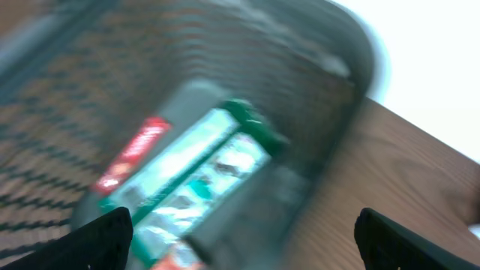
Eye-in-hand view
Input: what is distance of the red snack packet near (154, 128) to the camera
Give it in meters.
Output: That's 0.447 meters.
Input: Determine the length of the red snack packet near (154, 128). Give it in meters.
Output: Looks like 0.164 meters.
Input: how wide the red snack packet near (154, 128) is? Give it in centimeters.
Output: About 3.7 centimeters across.
